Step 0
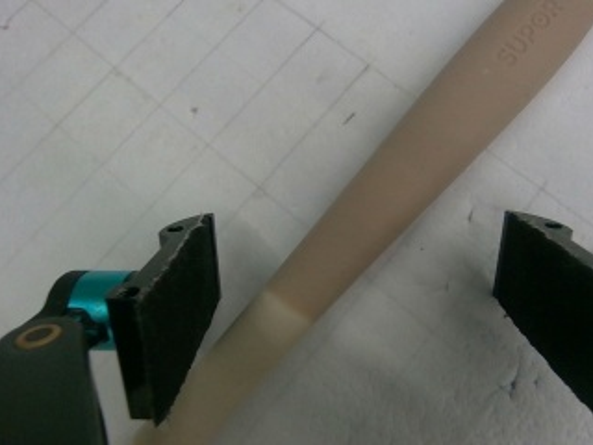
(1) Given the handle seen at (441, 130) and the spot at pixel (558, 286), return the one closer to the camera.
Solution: That's the spot at pixel (558, 286).
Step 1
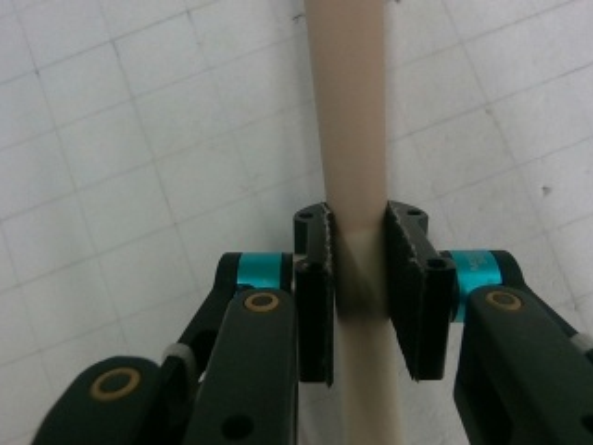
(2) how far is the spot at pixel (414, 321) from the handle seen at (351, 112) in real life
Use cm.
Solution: Roughly 4.5 cm.
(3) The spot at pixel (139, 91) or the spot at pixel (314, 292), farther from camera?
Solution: The spot at pixel (139, 91) is further away.
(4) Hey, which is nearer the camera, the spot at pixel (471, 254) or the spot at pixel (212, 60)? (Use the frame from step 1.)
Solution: Going with the spot at pixel (471, 254).
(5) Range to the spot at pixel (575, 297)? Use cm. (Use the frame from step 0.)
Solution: That's 6.6 cm.
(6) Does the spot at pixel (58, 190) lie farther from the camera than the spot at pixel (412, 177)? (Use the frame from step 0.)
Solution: yep
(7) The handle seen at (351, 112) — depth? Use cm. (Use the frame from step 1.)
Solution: Maybe 8.5 cm.
